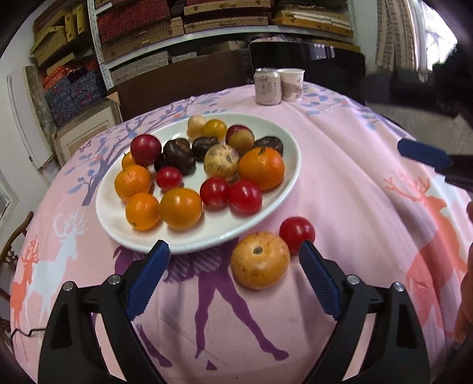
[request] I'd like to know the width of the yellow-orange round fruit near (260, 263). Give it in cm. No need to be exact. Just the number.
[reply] 4
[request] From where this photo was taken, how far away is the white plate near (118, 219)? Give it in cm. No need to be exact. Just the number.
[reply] 17
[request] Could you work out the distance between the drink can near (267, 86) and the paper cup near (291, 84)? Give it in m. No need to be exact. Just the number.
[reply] 0.07
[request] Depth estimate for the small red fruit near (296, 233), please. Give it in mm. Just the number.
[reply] 131
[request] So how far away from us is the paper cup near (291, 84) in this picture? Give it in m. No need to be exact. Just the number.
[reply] 0.38
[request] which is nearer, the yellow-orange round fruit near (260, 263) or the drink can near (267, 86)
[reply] yellow-orange round fruit
